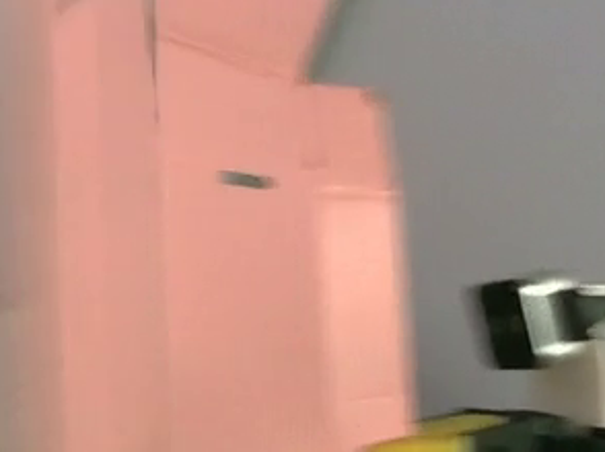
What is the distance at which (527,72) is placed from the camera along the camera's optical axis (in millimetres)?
731

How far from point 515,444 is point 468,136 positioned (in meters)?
0.51

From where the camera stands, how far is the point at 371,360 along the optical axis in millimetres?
314

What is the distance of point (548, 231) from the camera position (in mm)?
744

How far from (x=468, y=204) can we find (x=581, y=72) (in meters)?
0.16

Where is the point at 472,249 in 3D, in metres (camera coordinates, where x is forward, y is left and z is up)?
(0.788, -0.163, -0.022)

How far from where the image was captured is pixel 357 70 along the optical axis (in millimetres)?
835

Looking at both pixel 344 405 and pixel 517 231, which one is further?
pixel 517 231

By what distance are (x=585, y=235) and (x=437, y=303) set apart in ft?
0.54

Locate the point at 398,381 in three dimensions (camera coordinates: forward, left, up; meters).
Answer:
(0.317, -0.037, -0.060)

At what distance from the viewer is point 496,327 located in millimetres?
338

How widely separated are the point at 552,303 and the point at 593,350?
30mm

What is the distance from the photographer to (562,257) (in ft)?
2.43

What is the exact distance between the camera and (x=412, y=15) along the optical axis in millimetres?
789

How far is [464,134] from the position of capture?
0.78m
